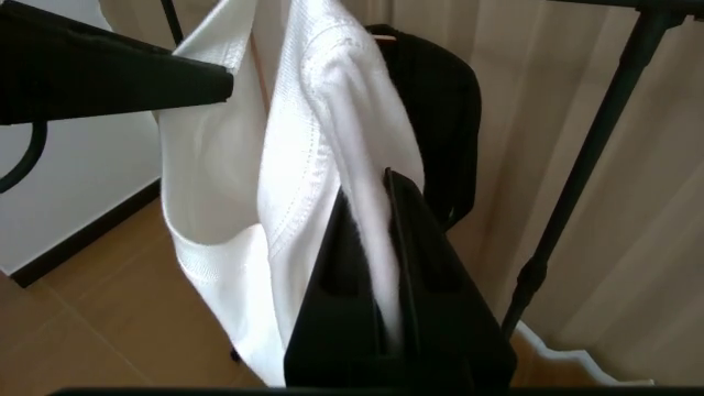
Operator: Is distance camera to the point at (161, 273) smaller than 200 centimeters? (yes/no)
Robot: Yes.
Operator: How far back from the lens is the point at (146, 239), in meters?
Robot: 1.624
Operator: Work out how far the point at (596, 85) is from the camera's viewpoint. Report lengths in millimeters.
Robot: 622
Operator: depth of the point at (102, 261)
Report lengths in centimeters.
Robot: 154.6
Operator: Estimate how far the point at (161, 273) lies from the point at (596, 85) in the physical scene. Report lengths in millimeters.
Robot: 1576
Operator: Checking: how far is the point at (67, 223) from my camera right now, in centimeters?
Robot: 159.3
